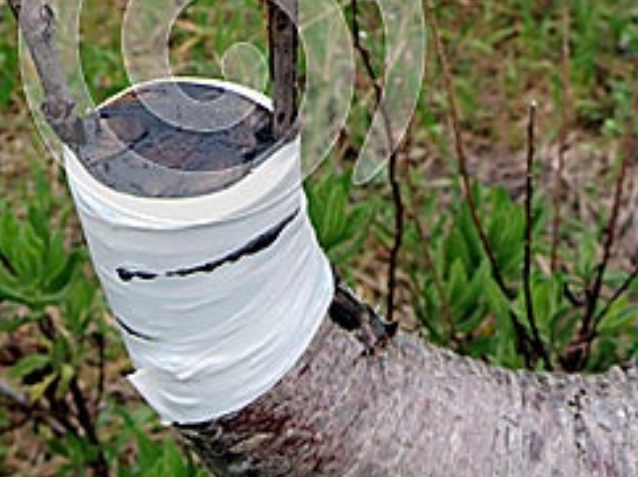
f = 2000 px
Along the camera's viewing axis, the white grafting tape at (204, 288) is 52.3cm out.
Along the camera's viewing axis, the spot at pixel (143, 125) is 54.8cm out.
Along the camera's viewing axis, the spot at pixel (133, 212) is 51.5cm out.
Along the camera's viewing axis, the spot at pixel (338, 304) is 58.2cm out.
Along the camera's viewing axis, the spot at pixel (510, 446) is 57.9cm out.
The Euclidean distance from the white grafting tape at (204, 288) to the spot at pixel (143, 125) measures 5.1cm.
